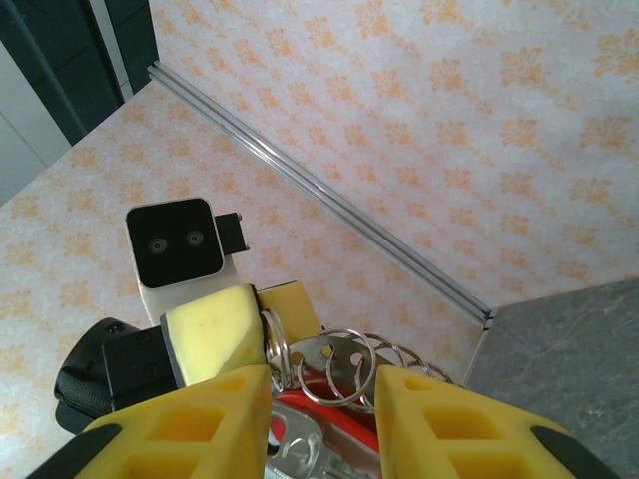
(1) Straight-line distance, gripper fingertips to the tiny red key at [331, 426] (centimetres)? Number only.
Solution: 5.0
